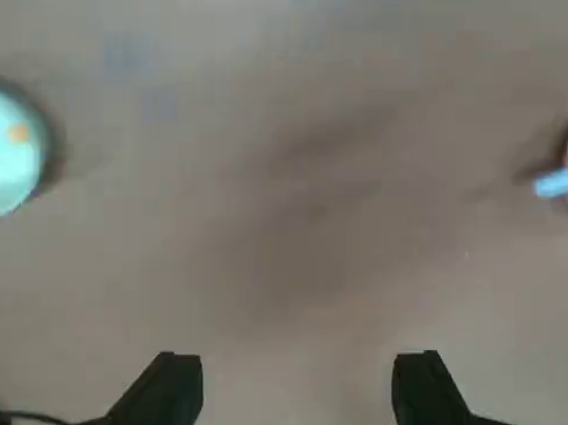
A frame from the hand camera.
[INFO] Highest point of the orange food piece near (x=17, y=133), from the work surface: 2.6 cm
